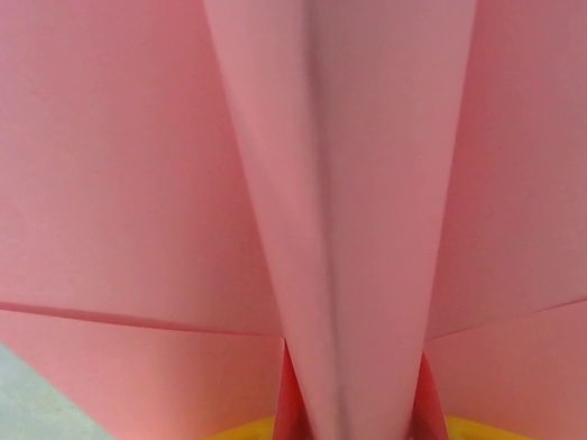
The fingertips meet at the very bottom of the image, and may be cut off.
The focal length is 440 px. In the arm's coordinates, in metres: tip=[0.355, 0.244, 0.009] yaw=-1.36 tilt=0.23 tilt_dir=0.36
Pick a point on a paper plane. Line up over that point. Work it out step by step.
Paper plane: at (348, 222)
Going straight down, the gripper lands at: (361, 435)
Gap right in the picture ≈ -0.002 m
Gap up in the picture ≈ 0.045 m
Picture right, in the arm's axes = (cos(yaw), sin(yaw)) = (cos(-1.36), sin(-1.36)) = (0.209, -0.978)
Picture up, in the arm's axes = (-sin(yaw), cos(yaw)) = (0.978, 0.209)
Move = gap right × picture right + gap up × picture up = -0.002 × (0.209, -0.978) + 0.045 × (0.978, 0.209) = (0.044, 0.011) m
New position = tip + move = (0.355, 0.244) + (0.044, 0.011) = (0.399, 0.255) m
Distance to move = √(0.044² + 0.011²) = 0.045 m
Lined up before the move (within 0.02 m)? 0.045 ≥ 0.02, so no
